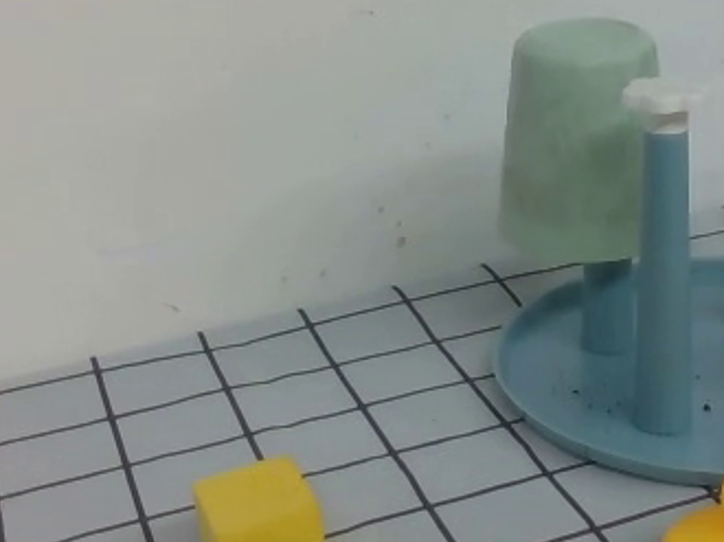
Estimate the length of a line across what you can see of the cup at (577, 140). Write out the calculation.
Real span ≈ 10.4 cm
Opposite edges: (565, 262), (590, 17)
Span in the image = √((590 - 565)² + (262 - 17)²) = 246 px
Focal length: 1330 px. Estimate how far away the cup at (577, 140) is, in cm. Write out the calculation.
Distance = focal length × real span / span in the image = 1330 × 10.4 / 246 = 56.2 cm
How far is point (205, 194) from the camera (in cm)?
59.9
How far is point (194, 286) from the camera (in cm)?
61.4
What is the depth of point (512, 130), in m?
0.559
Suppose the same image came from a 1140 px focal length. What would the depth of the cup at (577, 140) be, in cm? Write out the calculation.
Distance = focal length × real span / span in the image = 1140 × 10.4 / 246 = 48.2 cm
